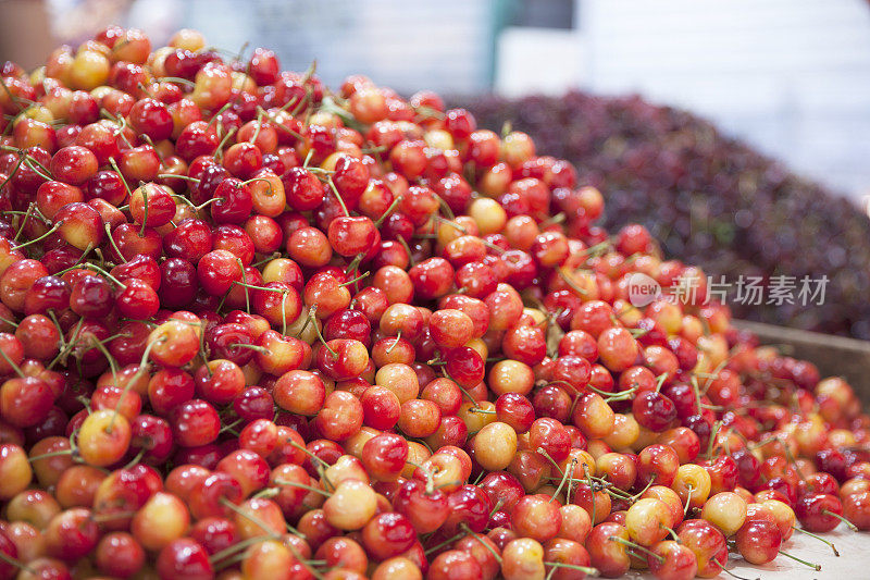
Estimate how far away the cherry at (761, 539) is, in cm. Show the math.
Edges: (735, 541), (782, 541)
Real size ≈ 2.5 cm
Size in the image = 782 - 735 = 47 px
Focal length ≈ 1080 px
Depth = focal length × real size / size in the image = 1080 × 2.5 / 47 = 57.4 cm
